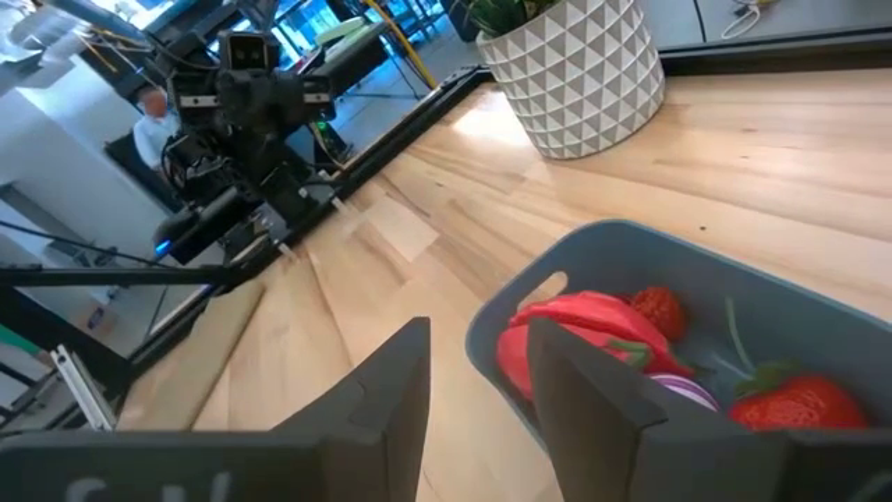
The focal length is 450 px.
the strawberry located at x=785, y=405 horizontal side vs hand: right
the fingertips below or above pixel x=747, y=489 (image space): above
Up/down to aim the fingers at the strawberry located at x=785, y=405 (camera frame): down
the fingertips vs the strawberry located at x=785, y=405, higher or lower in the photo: higher
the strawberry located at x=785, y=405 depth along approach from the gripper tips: 2.5 centimeters
